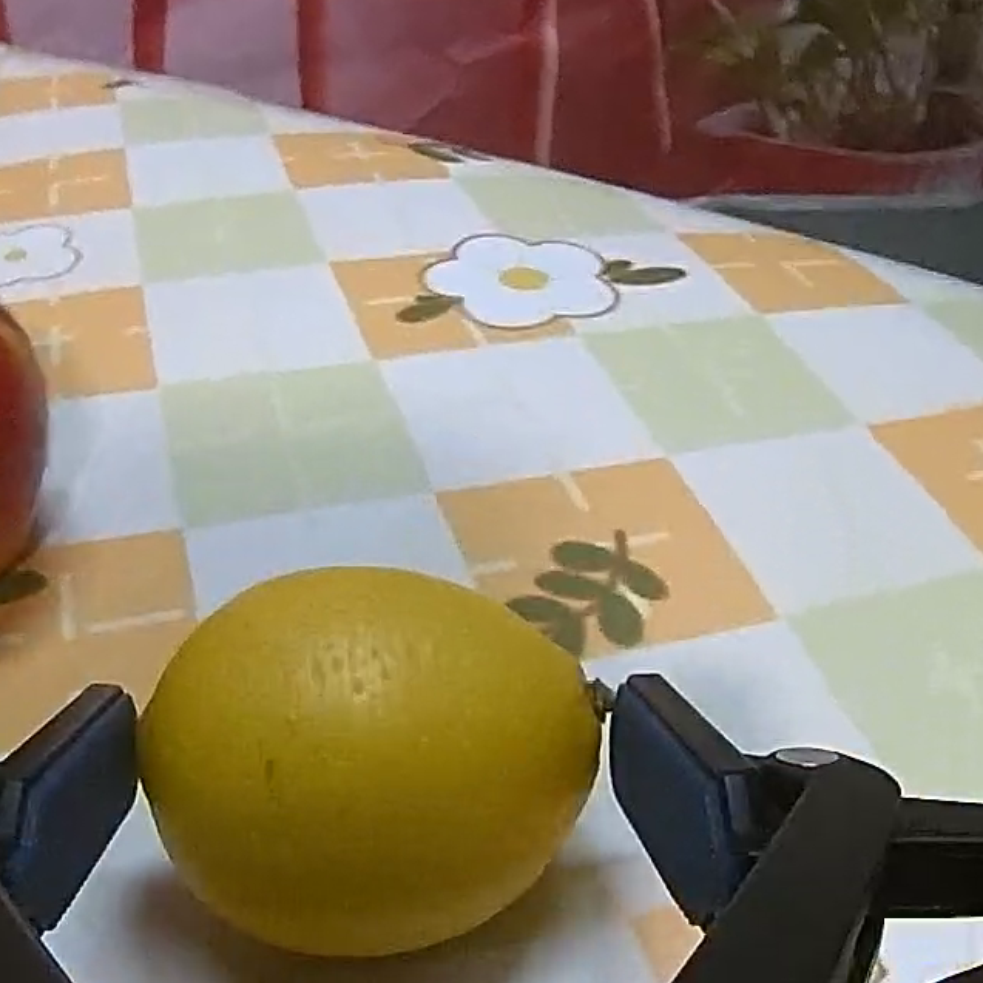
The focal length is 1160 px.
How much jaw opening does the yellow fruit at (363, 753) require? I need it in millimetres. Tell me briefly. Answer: Probably around 52 millimetres.
